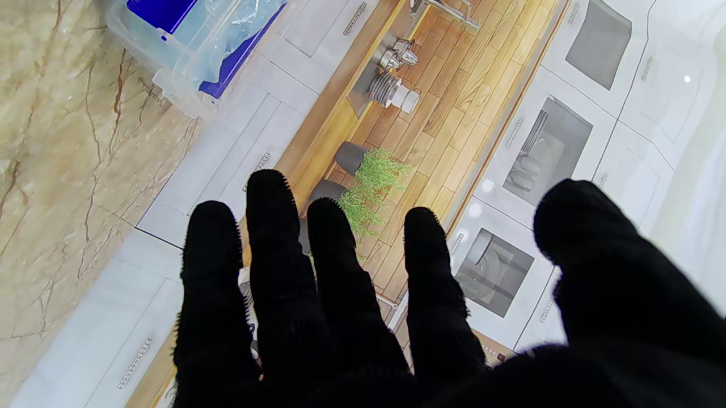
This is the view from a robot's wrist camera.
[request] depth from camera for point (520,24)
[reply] roughly 0.626 meters
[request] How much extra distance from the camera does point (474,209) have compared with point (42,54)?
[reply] roughly 0.405 meters
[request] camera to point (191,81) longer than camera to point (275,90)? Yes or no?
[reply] no
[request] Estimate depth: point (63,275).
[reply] roughly 0.356 meters
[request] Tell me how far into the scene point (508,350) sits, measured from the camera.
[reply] roughly 0.560 meters
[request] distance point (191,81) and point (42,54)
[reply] roughly 0.079 meters
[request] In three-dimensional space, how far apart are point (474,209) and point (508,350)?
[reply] roughly 0.263 meters
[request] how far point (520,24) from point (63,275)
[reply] roughly 0.850 meters
